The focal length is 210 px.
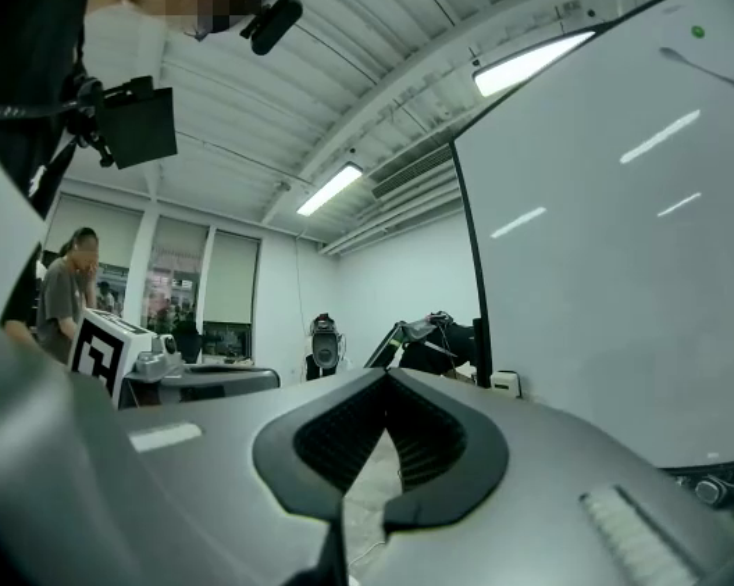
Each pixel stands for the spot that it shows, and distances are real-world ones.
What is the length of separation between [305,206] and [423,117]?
165.8cm

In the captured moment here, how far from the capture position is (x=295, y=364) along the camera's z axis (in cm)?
345.6

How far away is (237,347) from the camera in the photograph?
3000mm

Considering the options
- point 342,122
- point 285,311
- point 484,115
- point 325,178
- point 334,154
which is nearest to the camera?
point 484,115

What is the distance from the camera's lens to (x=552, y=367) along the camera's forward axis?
0.321 metres

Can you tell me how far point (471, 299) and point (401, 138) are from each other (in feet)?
6.284

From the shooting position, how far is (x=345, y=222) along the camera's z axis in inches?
134.07

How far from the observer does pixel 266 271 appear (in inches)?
132.71

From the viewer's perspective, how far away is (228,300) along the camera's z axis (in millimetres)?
2979

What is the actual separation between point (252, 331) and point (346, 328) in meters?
1.635

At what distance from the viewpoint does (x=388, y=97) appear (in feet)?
3.616

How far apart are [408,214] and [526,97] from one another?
7.446ft

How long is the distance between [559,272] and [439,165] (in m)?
1.918

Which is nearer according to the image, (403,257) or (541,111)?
(541,111)

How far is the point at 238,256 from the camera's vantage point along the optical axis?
3.121m

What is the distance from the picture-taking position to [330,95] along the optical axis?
123.6 cm

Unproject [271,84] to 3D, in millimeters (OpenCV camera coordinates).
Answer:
(-793, -1578, 1086)

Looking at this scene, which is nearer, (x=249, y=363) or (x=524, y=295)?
(x=524, y=295)

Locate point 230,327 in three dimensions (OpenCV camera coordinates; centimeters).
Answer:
(-210.1, 56.1, 296.8)

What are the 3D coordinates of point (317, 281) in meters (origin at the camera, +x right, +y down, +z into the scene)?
(-0.933, -0.214, 3.916)

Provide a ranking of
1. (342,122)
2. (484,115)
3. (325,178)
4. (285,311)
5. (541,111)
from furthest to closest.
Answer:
(285,311) > (325,178) > (342,122) > (484,115) > (541,111)

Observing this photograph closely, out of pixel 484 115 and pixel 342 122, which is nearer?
pixel 484 115

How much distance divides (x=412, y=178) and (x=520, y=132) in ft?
6.168
